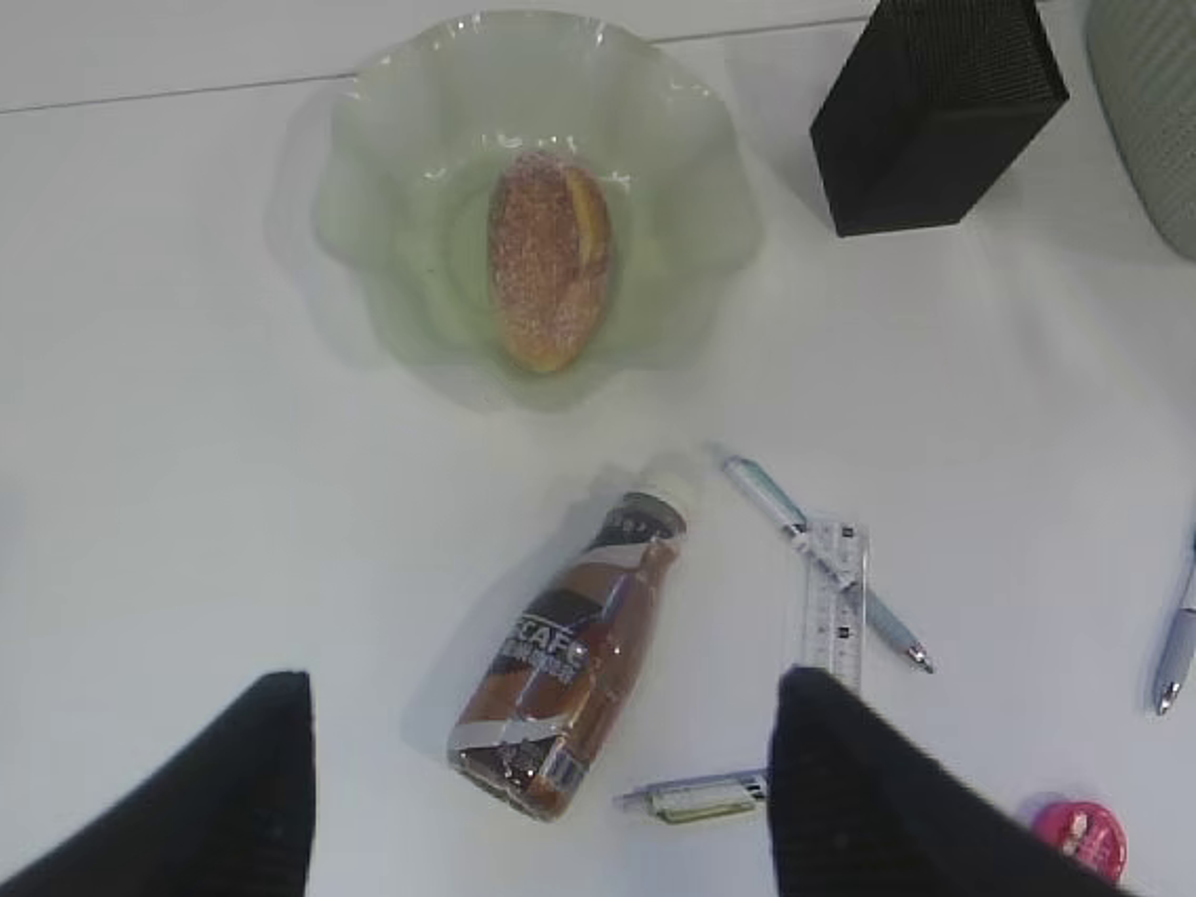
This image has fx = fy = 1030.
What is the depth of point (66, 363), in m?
0.518
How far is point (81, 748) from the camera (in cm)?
46.2
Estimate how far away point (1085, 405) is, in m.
0.553
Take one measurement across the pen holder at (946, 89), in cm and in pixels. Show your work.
Real span ≈ 13.3 cm
Edge pixels: (814, 124), (1067, 95)
Span in the image = √((1067 - 814)² + (124 - 95)²) = 255 px
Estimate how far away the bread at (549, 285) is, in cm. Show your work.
Real span ≈ 10.7 cm
Edge pixels: (549, 154), (549, 371)
Span in the image = 371 - 154 = 217 px
Depth = focal length × real span / span in the image = 1030 × 10.7 / 217 = 50.8 cm
